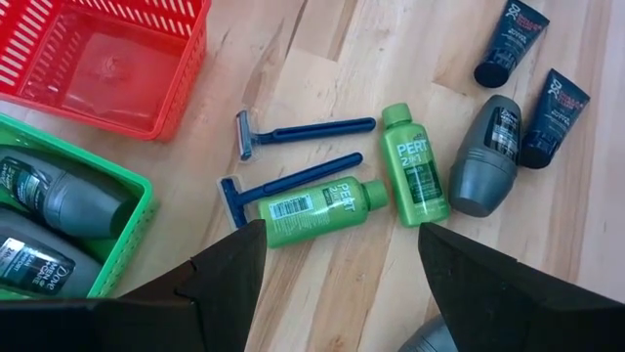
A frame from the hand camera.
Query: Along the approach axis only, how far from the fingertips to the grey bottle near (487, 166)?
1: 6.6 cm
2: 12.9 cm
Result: 2
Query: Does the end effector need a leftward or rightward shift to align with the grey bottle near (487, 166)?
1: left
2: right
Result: 2
